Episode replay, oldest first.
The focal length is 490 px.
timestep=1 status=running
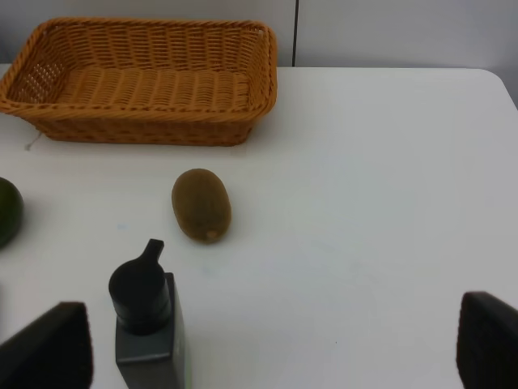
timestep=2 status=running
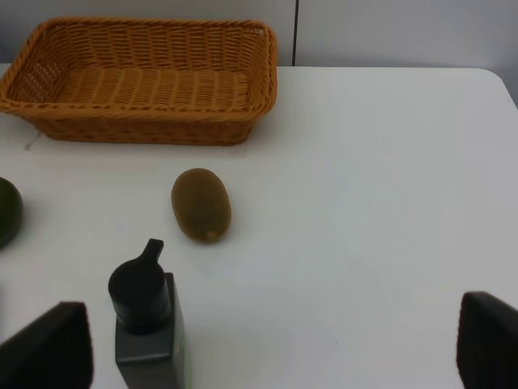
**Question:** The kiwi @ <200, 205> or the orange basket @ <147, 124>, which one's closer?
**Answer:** The kiwi

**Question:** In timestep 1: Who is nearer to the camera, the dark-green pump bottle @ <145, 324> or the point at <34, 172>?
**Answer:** The dark-green pump bottle @ <145, 324>

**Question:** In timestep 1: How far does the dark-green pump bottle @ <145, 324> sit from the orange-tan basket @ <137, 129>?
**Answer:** 30 cm

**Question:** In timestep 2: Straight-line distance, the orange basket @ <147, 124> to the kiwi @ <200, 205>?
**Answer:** 13 cm

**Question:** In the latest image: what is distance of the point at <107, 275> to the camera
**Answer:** 44 cm

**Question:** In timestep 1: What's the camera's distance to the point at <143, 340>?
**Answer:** 28 cm

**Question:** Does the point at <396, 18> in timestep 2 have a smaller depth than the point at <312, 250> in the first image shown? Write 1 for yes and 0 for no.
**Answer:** 0

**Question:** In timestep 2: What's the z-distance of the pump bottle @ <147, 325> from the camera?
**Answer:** 28 cm

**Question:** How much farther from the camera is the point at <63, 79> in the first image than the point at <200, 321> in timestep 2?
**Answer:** 23 cm

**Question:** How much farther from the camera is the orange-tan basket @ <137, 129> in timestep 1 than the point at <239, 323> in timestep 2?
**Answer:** 12 cm

